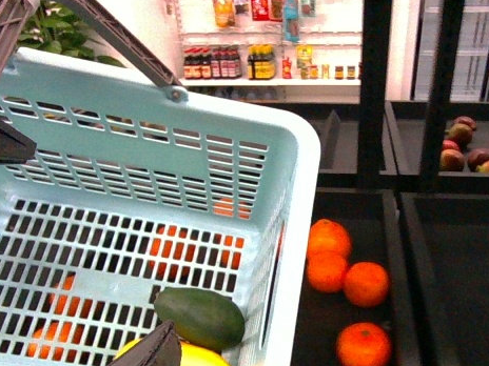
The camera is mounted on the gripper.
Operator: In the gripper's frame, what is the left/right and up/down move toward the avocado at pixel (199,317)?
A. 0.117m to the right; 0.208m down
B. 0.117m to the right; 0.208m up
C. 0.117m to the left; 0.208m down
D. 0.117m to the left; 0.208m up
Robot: C
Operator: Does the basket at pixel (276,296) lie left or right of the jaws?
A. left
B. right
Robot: A
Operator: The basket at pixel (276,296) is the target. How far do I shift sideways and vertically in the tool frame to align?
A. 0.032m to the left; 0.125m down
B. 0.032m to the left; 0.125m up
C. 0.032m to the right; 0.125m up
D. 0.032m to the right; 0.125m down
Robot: A
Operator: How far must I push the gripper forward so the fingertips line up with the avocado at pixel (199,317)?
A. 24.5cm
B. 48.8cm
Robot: A
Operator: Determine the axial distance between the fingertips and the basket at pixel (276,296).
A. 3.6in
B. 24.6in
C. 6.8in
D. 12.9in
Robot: C
